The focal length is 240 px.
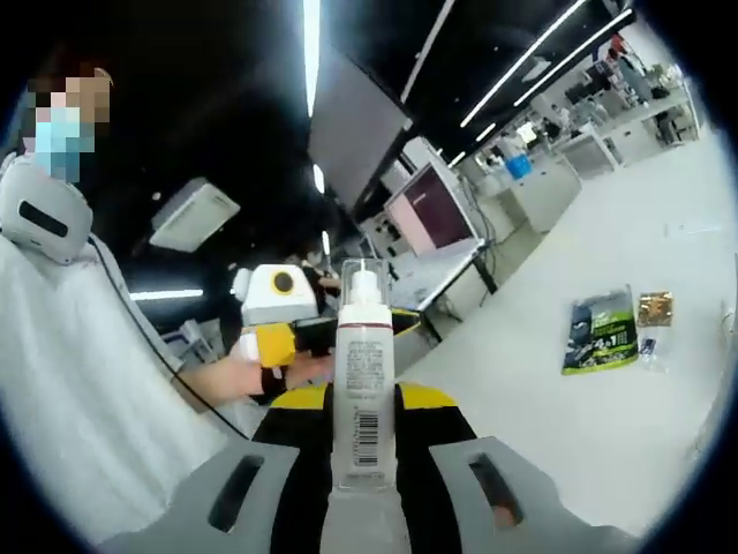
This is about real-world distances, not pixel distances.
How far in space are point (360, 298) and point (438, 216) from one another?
59.1 cm

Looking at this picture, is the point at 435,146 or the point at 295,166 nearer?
the point at 295,166

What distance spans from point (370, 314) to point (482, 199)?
3.763 meters

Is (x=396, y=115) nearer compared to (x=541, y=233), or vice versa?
(x=396, y=115)

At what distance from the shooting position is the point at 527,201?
2306 mm

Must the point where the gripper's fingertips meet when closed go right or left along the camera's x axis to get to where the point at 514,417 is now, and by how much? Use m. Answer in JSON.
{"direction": "right", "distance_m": 0.176}

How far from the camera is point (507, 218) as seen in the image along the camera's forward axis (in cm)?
313.8

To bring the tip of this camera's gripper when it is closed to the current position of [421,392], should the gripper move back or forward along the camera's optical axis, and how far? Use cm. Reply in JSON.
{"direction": "back", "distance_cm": 3.2}

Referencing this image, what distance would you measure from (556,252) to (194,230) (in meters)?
3.087

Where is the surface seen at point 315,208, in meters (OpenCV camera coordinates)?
(-0.919, -1.273, 4.326)

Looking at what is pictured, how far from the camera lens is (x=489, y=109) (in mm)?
3798

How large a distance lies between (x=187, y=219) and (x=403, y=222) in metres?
2.349

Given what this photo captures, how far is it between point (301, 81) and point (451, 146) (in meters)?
3.862

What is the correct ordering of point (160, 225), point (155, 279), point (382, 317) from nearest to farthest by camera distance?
point (382, 317)
point (160, 225)
point (155, 279)

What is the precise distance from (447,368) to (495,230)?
348.3 cm

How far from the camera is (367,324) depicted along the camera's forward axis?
0.377 ft

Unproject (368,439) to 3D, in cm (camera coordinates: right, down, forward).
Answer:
(0.1, 7.0, 9.0)

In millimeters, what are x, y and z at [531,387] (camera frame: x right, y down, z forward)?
(223, 148, 249)

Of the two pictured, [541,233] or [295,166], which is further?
[295,166]

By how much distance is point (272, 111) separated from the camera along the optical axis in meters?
1.900

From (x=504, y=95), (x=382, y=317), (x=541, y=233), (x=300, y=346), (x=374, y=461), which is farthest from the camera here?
(x=504, y=95)

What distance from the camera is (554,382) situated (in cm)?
22.3

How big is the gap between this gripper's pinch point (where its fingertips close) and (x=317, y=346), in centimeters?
11.1

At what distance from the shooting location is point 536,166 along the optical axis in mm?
2143

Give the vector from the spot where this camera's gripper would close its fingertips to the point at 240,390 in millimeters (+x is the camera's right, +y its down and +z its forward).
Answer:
(-166, 85, 124)

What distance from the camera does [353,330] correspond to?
11.4 cm

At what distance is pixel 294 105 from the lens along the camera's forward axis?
79.00 inches
